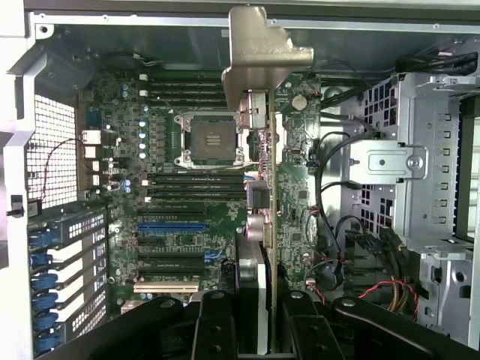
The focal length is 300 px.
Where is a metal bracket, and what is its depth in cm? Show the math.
Position in the image: (379, 161)
Endpoints: (349, 162), (424, 162)
Size in the image = 424 - 349 = 75 px
Real size: about 8.3 cm
Distance = focal length * real size / size in the image = 300 * 8.3 / 75 = 33.2 cm
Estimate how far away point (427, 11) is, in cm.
24.6
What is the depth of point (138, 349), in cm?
8.5
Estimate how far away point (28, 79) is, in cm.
25.2
